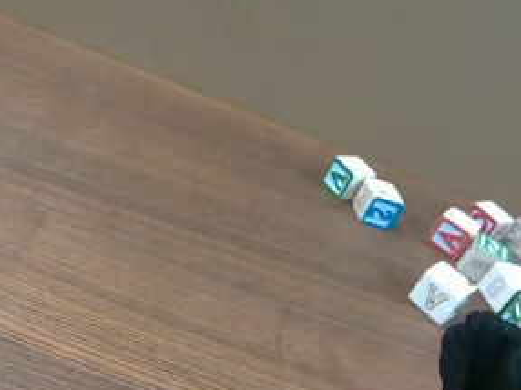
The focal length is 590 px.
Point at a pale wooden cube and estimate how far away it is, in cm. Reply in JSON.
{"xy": [441, 290], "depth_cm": 42.3}
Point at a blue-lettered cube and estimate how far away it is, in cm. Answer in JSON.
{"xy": [377, 203], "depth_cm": 50.8}
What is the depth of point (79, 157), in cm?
45.4
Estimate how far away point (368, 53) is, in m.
0.595
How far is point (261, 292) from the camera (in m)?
0.393
